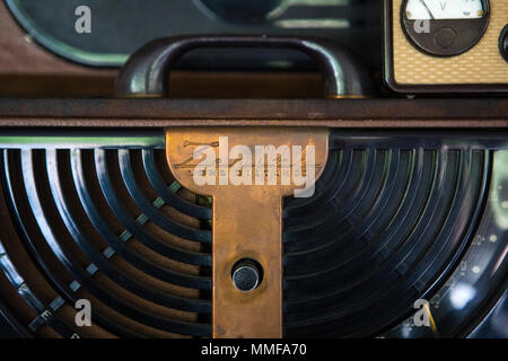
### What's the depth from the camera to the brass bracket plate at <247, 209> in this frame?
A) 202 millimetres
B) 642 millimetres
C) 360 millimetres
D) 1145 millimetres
C) 360 millimetres

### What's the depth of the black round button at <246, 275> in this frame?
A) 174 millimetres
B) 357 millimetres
B) 357 millimetres

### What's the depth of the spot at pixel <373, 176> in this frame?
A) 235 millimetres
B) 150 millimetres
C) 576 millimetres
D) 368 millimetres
D) 368 millimetres

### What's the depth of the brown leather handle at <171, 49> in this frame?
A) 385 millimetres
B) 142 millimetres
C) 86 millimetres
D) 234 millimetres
A) 385 millimetres

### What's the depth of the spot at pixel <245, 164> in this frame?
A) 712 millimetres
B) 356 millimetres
B) 356 millimetres

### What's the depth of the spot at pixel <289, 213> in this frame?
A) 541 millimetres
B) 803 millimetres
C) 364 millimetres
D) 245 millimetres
C) 364 millimetres

